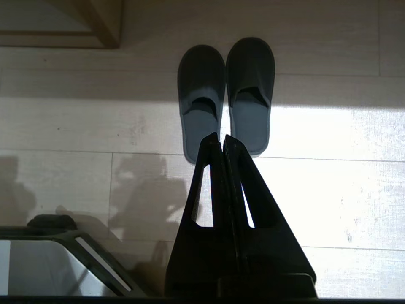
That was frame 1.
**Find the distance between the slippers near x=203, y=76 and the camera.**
58.0 centimeters

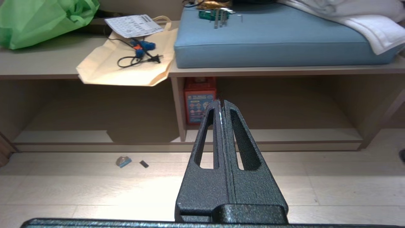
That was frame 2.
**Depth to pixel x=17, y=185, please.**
85.5 centimeters

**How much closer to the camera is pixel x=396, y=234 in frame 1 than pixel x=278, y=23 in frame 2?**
11.4 centimeters

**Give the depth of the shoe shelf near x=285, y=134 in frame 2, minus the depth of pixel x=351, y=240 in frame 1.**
32.8 centimeters

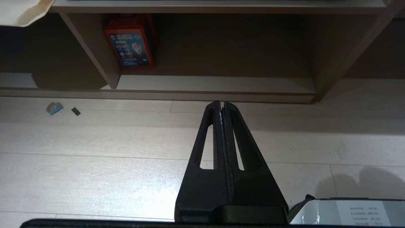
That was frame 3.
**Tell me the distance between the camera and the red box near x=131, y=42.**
74.9 centimeters

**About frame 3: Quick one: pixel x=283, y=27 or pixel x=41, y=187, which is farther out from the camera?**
pixel x=283, y=27

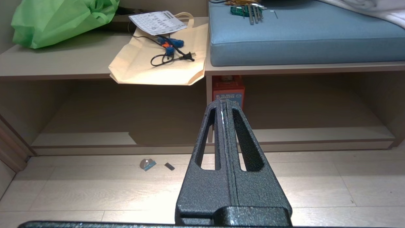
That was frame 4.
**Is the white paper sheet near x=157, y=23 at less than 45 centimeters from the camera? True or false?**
false

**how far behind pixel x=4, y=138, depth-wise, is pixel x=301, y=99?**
24.0 centimeters

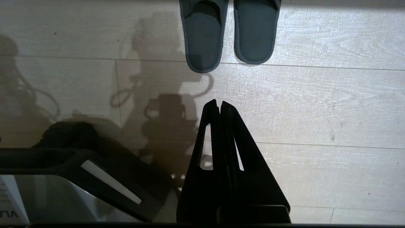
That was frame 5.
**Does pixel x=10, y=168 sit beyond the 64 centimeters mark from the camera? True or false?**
false

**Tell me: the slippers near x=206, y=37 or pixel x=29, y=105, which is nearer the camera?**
the slippers near x=206, y=37

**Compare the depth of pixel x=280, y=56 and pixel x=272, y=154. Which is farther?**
pixel x=272, y=154

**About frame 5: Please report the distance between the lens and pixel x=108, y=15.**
44.0 centimeters

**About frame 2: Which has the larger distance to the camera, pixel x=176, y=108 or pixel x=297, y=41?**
pixel x=176, y=108

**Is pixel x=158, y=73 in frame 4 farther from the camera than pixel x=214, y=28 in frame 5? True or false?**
true

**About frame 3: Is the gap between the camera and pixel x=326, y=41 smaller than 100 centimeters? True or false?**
true

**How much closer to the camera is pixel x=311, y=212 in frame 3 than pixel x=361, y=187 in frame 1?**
16.7 centimeters

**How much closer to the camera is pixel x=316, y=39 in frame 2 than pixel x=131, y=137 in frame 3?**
16.0 centimeters

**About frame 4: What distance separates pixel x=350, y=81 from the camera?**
115.2 centimeters

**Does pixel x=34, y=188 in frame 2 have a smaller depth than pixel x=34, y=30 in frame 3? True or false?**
true

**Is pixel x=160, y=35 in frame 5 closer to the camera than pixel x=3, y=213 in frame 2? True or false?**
true

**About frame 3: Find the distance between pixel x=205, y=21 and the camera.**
97.3 centimeters

